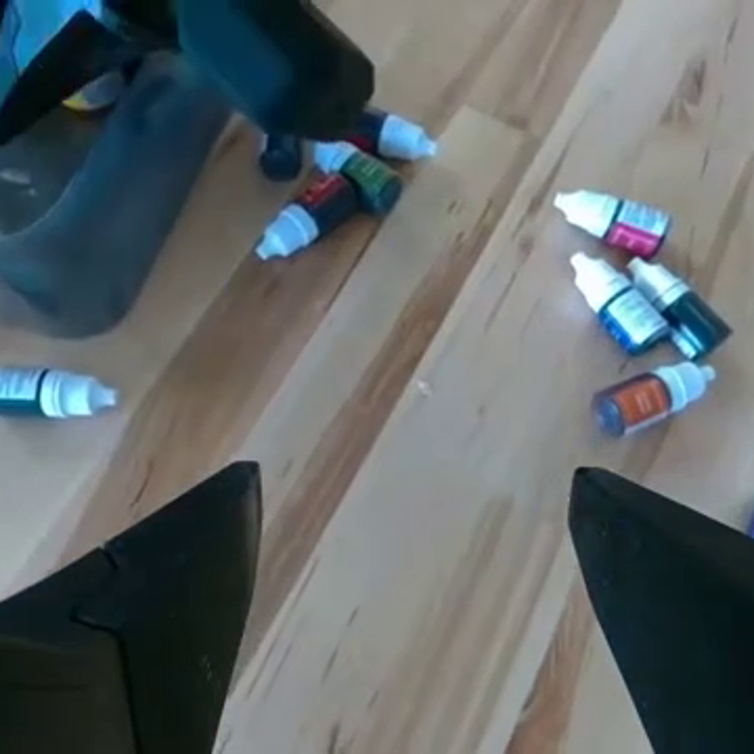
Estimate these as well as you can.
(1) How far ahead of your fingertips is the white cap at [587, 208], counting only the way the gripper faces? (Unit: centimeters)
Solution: 20.1 centimeters more.
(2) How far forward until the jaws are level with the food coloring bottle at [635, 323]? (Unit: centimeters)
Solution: About 16.1 centimeters along the axis.
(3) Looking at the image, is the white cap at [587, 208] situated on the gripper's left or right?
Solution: Easy: right.
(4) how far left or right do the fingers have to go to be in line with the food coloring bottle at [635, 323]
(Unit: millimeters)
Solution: Should be 94 millimeters right.
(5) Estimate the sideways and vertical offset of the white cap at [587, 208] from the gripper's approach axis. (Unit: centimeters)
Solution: The gripper should go 8.3 centimeters right and 2.7 centimeters up.
